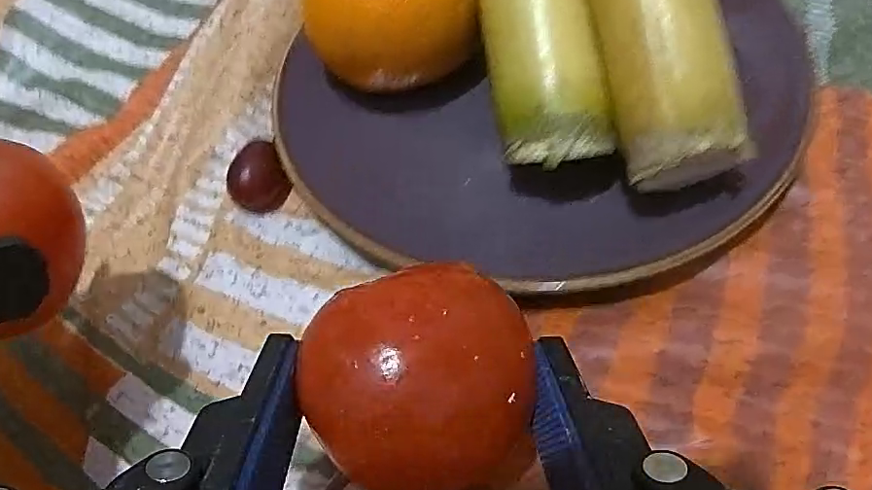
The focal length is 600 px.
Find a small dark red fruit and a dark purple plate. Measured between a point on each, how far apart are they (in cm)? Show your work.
Small dark red fruit: at (258, 180), depth ≈ 19.3 cm
Dark purple plate: at (408, 175), depth ≈ 19.3 cm
Offset across the image ≈ 4.9 cm
Depth offset = 19.3 - 19.3 = 0.0 cm
Total distance = sqrt(offset across the image^2 + depth offset^2) = sqrt(4.9^2 + 0.0^2) = 4.9 cm
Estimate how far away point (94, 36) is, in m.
0.289
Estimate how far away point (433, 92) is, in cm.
21.6
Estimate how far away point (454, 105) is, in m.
0.212
